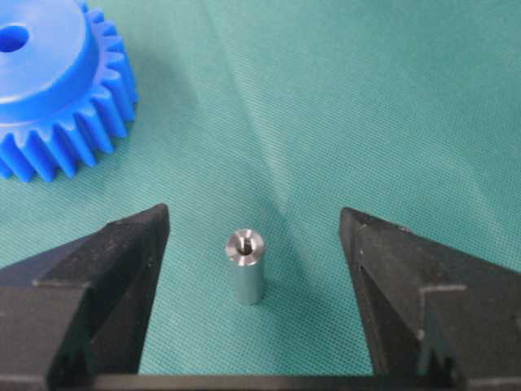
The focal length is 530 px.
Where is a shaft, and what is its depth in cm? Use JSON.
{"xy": [245, 267], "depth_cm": 16.3}
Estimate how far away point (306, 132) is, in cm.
23.4
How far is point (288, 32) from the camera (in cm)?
25.9
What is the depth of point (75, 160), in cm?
22.4
